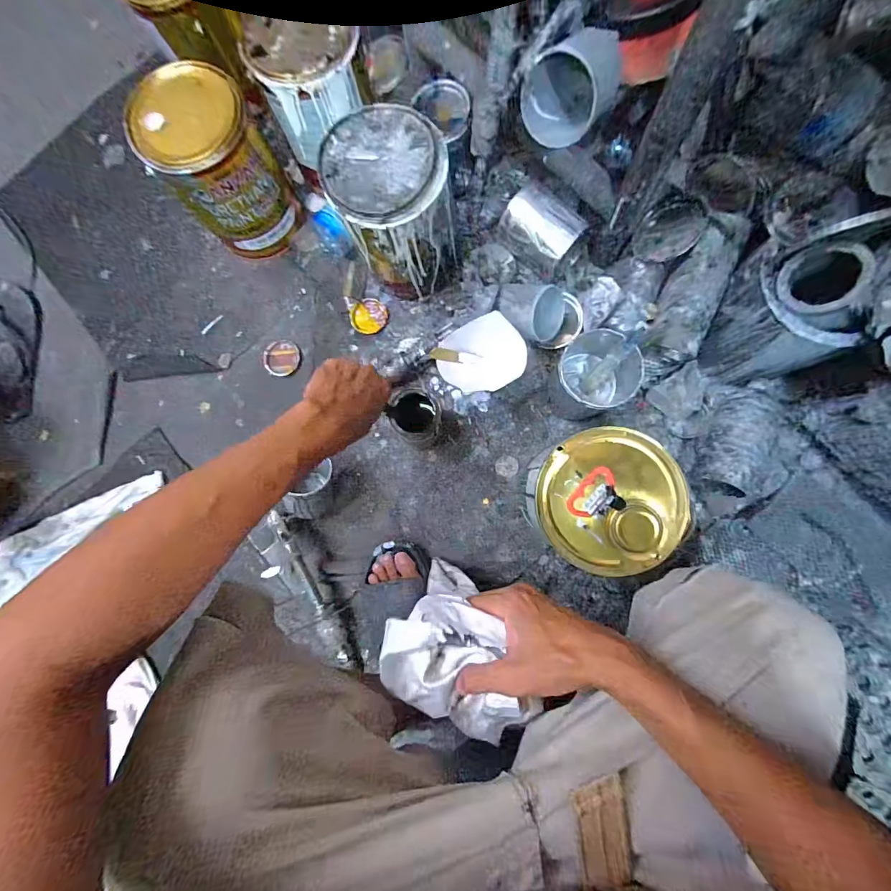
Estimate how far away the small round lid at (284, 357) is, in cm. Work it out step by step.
Edges: (262, 359), (302, 359)
True size ≈ 7.0 cm
Size in the image = 302 - 262 = 40 px
Focal length ≈ 410 px
Depth = focal length * true size / size in the image = 410 * 7.0 / 40 = 71.8 cm
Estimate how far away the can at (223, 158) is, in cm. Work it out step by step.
Edges: (160, 66), (263, 258)
True size ≈ 34.0 cm
Size in the image = sqrt((263 - 160)^2 + (258 - 66)^2) = 218 px
Depth = focal length * true size / size in the image = 410 * 34.0 / 218 = 63.9 cm
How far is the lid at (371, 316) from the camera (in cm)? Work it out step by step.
Edges: (349, 316), (389, 316)
True size ≈ 7.1 cm
Size in the image = 389 - 349 = 40 px
Depth = focal length * true size / size in the image = 410 * 7.1 / 40 = 72.8 cm
